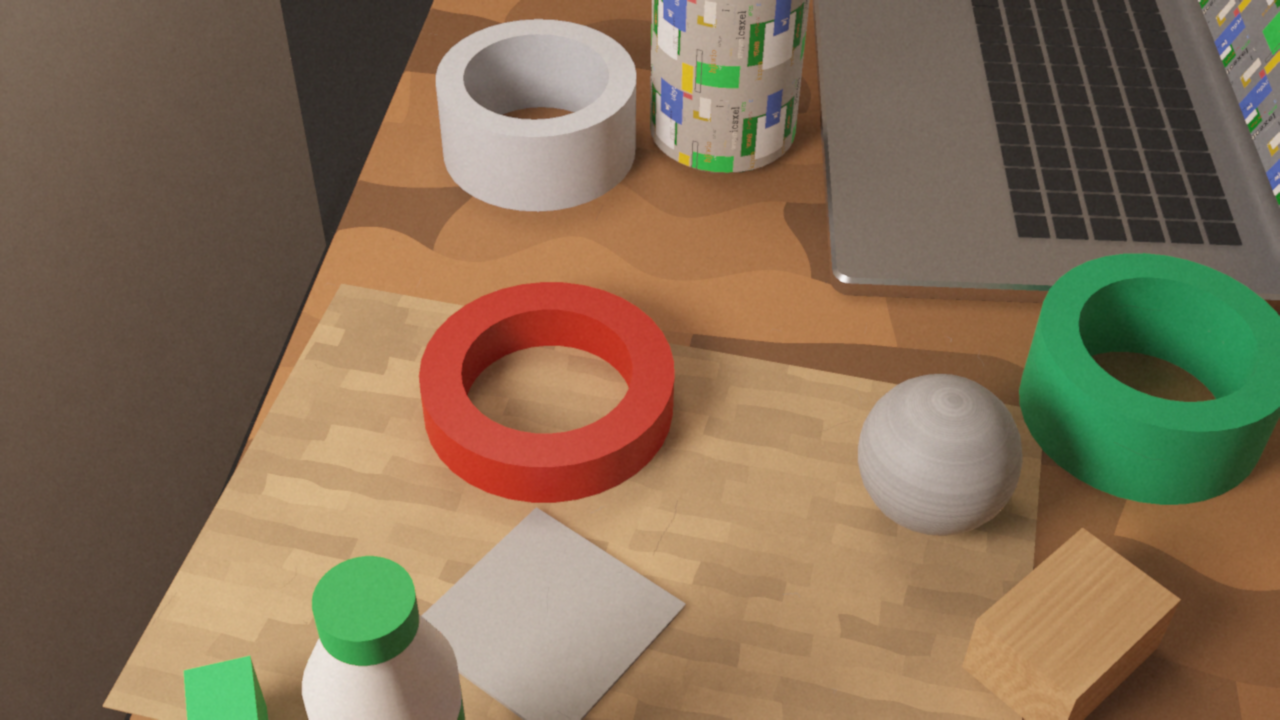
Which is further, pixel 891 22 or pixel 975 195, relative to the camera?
pixel 891 22

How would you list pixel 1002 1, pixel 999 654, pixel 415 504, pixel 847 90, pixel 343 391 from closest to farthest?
pixel 999 654 < pixel 415 504 < pixel 343 391 < pixel 847 90 < pixel 1002 1

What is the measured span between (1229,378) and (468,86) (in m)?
0.406

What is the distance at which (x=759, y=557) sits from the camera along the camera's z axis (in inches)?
24.25

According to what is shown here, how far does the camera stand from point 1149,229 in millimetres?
744

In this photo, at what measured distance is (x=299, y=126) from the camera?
5.319 ft

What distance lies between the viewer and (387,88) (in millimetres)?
1980

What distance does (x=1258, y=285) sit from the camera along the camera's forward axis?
2.356 feet

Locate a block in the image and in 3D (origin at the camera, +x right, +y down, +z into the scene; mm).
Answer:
[1069, 631], at (160, 101, 553)

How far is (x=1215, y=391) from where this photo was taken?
68.1cm

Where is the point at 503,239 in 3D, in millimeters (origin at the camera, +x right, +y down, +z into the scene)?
(-69, -61, 753)

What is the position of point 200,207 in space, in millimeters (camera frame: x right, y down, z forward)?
(-407, -141, 1370)

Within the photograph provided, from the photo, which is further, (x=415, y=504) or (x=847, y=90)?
(x=847, y=90)

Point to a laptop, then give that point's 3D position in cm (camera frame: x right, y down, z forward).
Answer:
(1046,141), at (21.8, -11.7, 79.3)

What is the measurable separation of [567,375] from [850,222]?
0.559 ft

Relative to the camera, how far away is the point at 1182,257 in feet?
2.400

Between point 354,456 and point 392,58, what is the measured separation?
4.809 feet

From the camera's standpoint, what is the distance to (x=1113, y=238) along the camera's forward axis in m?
0.739

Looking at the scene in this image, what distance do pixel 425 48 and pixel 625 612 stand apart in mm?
414
